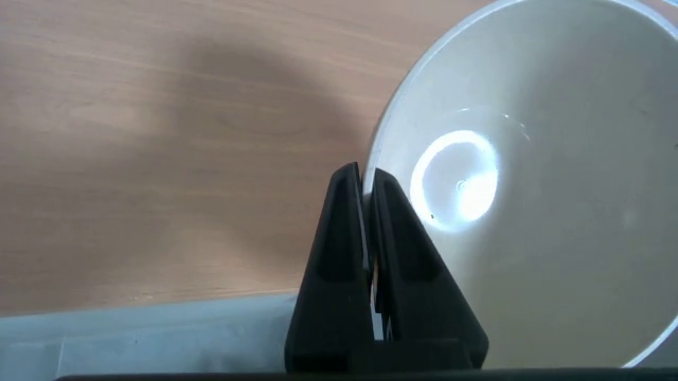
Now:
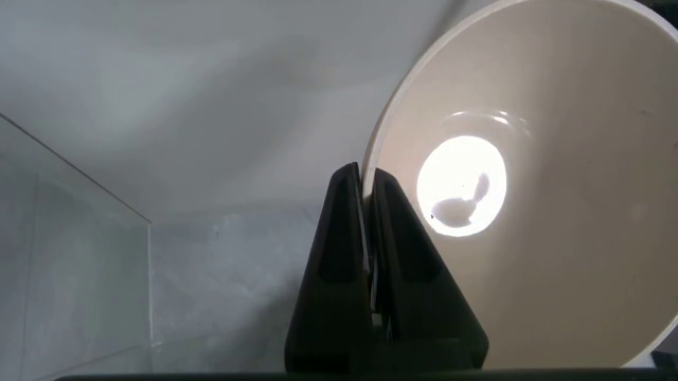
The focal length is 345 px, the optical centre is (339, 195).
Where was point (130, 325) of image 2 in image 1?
out of view
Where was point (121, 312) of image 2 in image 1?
out of view
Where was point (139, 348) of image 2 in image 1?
out of view
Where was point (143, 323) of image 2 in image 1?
out of view
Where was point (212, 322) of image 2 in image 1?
out of view
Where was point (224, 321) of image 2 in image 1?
out of view
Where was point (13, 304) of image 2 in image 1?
out of view
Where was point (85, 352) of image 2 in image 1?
out of view
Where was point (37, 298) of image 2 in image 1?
out of view
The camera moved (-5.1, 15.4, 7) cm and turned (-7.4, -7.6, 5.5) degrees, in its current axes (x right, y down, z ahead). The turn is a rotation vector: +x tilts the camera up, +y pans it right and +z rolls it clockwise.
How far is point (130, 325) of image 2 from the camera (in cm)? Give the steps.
In image 1: out of view, so can't triangulate
Estimated depth ~ 59.2 cm
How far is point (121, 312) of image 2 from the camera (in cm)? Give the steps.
In image 1: out of view, so can't triangulate
Estimated depth ~ 55.7 cm
